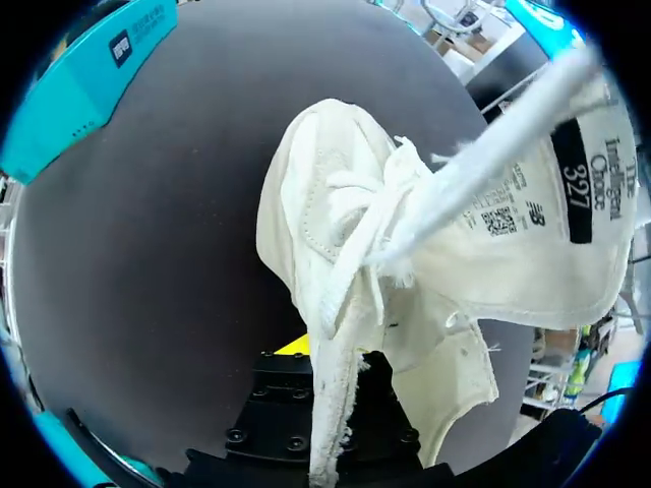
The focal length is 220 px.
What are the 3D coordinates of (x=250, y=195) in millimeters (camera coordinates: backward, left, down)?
(-159, 57, -42)

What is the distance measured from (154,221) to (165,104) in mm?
147

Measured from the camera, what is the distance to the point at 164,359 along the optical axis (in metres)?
0.120

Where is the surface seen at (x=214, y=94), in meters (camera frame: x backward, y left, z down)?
(-0.166, 0.119, -0.169)

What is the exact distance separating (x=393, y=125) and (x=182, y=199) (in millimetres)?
230

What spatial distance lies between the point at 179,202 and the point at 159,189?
0.093 feet

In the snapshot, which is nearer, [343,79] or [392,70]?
[343,79]

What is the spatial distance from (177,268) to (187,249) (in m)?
0.017

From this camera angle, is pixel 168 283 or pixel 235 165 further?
pixel 235 165

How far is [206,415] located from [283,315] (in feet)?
0.383

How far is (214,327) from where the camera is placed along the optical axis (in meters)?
0.137

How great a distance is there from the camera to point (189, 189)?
0.484 feet

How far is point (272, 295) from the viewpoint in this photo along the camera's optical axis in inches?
5.96

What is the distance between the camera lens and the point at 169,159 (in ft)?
0.479

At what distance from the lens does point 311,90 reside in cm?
19.3

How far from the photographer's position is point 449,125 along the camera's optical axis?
0.243 meters

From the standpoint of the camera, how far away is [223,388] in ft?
0.422

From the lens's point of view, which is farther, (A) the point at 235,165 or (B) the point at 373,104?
(B) the point at 373,104

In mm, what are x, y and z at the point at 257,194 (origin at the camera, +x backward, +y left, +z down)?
(-161, 52, -43)

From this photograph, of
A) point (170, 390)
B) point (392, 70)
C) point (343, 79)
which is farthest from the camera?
point (392, 70)

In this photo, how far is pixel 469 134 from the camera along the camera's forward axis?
0.256 meters

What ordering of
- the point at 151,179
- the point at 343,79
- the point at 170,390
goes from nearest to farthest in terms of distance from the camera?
the point at 170,390, the point at 151,179, the point at 343,79

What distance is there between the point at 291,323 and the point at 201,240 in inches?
3.64
